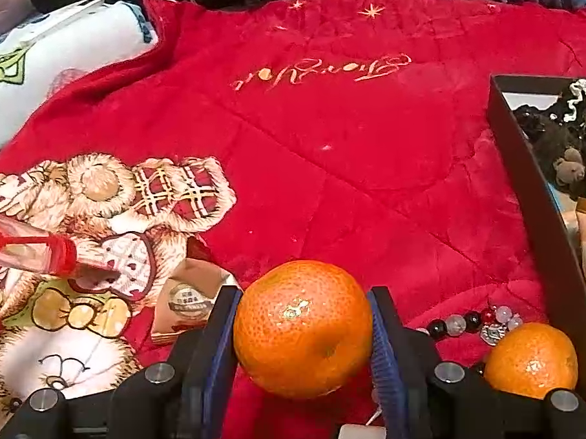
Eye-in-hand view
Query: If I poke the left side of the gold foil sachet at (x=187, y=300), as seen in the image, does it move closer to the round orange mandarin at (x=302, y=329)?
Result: yes
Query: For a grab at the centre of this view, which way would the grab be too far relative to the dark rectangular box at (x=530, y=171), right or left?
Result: left
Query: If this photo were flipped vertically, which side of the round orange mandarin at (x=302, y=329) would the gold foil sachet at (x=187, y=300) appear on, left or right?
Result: left
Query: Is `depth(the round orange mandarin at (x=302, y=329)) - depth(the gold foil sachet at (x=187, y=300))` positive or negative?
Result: negative
